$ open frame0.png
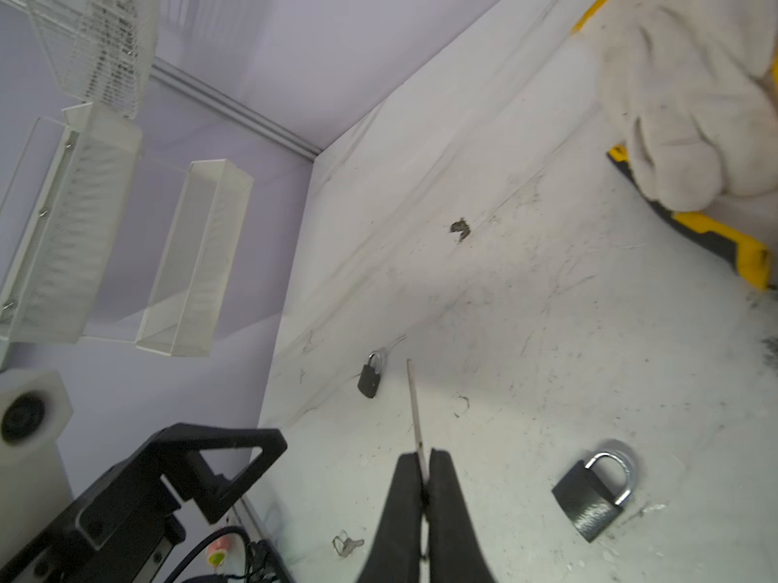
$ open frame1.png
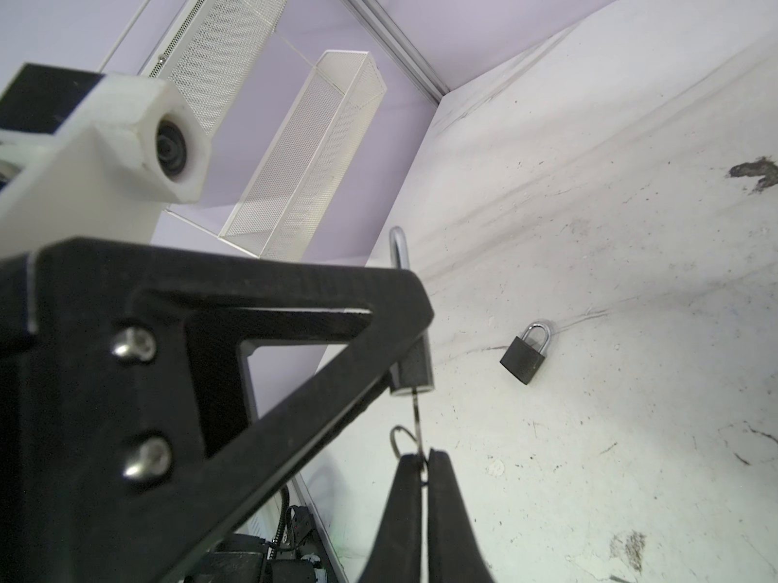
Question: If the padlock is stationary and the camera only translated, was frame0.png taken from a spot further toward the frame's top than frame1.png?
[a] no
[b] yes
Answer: [b]

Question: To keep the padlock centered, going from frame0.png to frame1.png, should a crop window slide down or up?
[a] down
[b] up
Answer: [b]

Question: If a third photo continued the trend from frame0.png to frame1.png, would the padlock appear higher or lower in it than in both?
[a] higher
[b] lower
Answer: [a]

